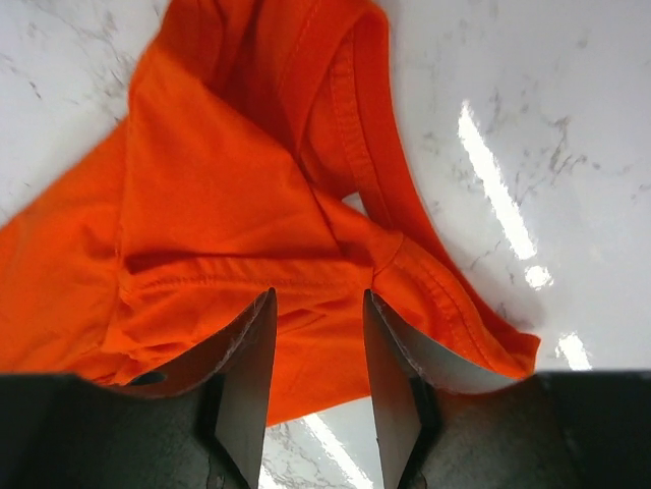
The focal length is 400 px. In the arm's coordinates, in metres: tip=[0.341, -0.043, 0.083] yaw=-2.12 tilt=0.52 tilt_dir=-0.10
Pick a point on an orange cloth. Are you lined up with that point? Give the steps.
Orange cloth: at (206, 204)
Where the gripper would land: (345, 245)
Offset right in the image ~ -0.075 m
Offset up in the image ~ 0.015 m
Image right, in the arm's axes = (cos(yaw), sin(yaw)) = (cos(-2.12), sin(-2.12)) = (-0.522, -0.853)
Image up, in the arm's axes = (-sin(yaw), cos(yaw)) = (0.853, -0.522)
Move = offset right * image right + offset up * image up = -0.075 * (-0.522, -0.853) + 0.015 * (0.853, -0.522) = (0.052, 0.056) m
Goal = tip + move = (0.341, -0.043) + (0.052, 0.056) = (0.393, 0.013) m
Distance to move = sqrt(0.052**2 + 0.056**2) = 0.076 m
Lined up (within 0.02 m)? 0.076 >= 0.02, so no
